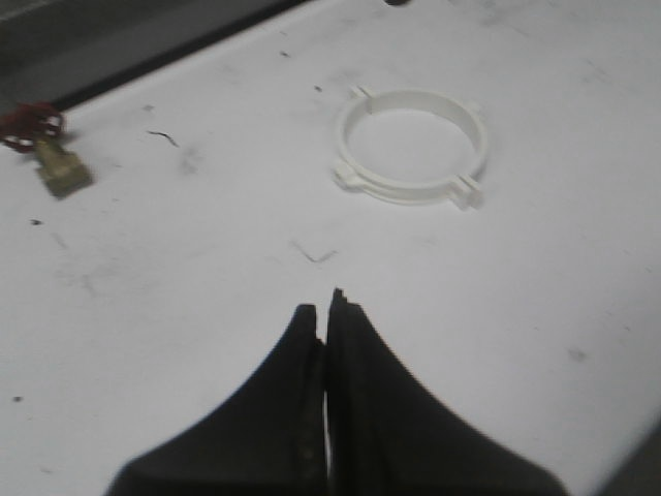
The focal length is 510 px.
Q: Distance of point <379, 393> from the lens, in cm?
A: roughly 8.0 centimetres
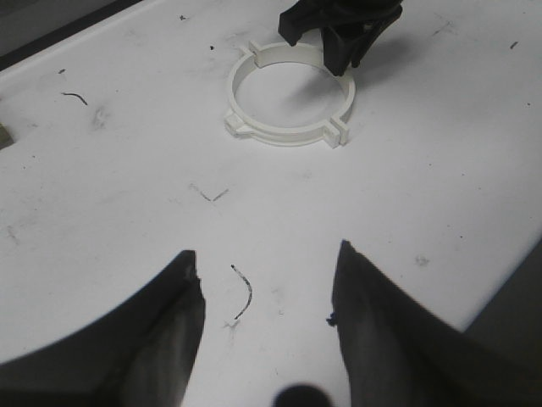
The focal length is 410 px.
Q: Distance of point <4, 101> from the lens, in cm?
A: roughly 42.3 centimetres
